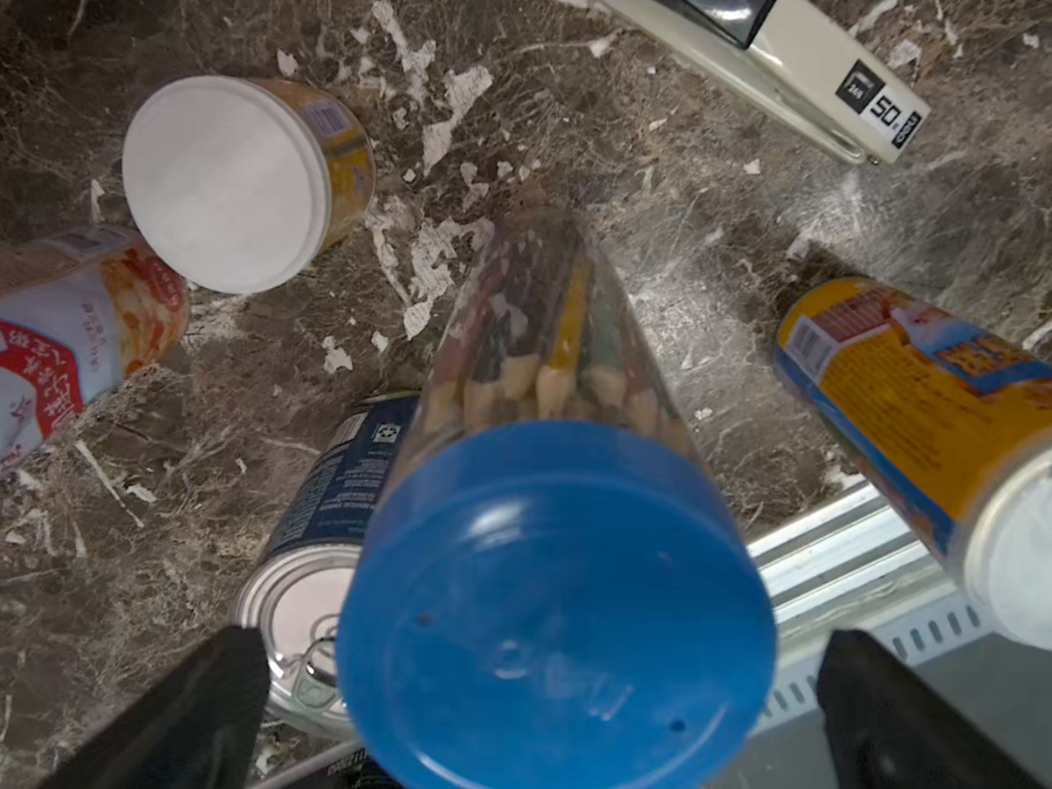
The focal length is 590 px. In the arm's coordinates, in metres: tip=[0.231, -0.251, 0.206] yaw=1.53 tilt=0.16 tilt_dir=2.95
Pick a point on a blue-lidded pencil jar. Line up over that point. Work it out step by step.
Blue-lidded pencil jar: at (557, 627)
Going straight down, the gripper lands at: (542, 659)
Error right in the image ≈ 0.001 m
Error up in the image ≈ 0.017 m
Image right, in the arm's axes = (cos(yaw), sin(yaw)) = (cos(1.53), sin(1.53)) = (0.041, 0.999)
Image up, in the arm's axes = (-sin(yaw), cos(yaw)) = (-0.999, 0.041)
Move = error right × image right + error up × image up = 0.001 × (0.041, 0.999) + 0.017 × (-0.999, 0.041) = (-0.017, 0.002) m
Target = tip + move = (0.231, -0.251) + (-0.017, 0.002) = (0.214, -0.249) m
Length of the move = √((-0.017)² + 0.002²) = 0.017 m
Already lined up (within 0.02 m)? 0.017 < 0.02, so yes
